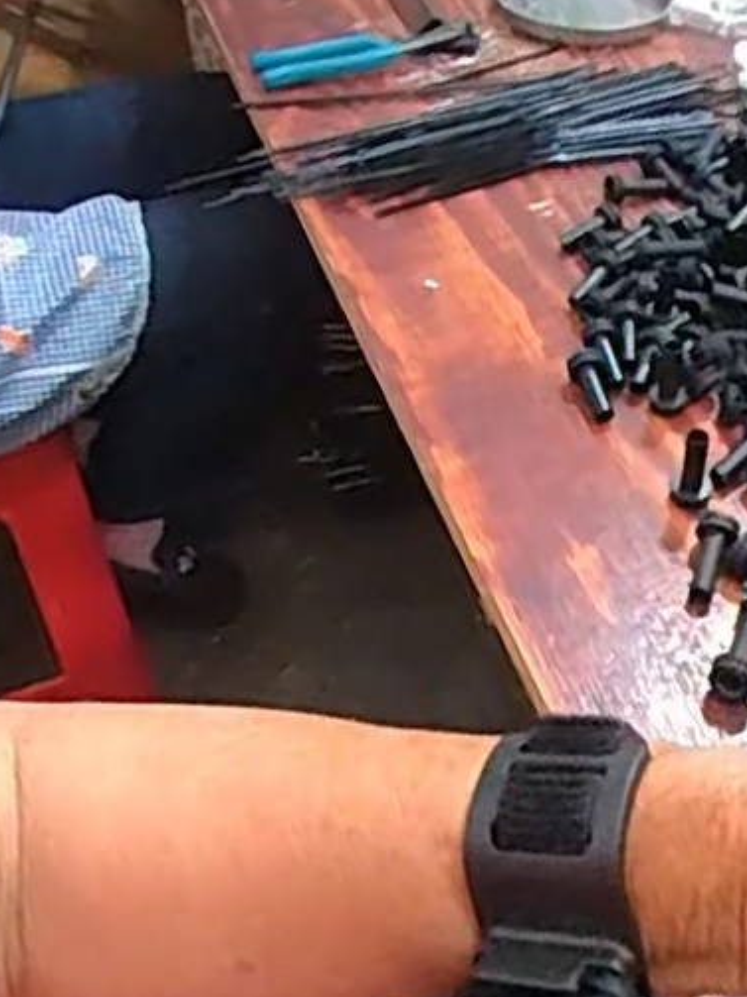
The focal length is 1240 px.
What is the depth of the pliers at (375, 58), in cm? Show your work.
Edge pixels: (254, 74), (474, 31)
Real size across the line of sight: about 16.1 cm
Apparent size = sqrt((474 - 254)^2 + (74 - 31)^2) = 224 px
Depth = focal length * real size / apparent size = 1240 * 16.1 / 224 = 89.1 cm
